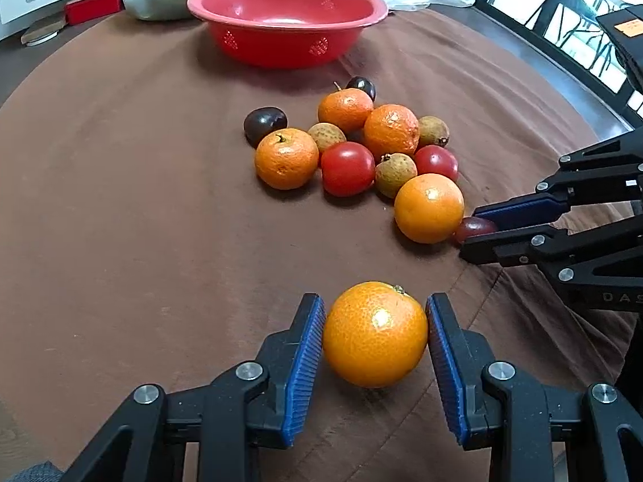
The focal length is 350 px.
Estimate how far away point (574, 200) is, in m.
0.17
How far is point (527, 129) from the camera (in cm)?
31.6
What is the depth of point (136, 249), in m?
0.16
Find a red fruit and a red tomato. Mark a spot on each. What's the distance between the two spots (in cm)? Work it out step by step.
Red fruit: at (471, 226), depth ≈ 19.5 cm
Red tomato: at (348, 164), depth ≈ 19.6 cm
Offset across the image ≈ 7.8 cm
Depth offset = 19.6 - 19.5 = 0.1 cm
Straight-line distance = √(offset across the image² + depth offset²) = √(7.8² + 0.1²) = 7.8 cm
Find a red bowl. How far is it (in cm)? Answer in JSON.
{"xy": [263, 26], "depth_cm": 22.5}
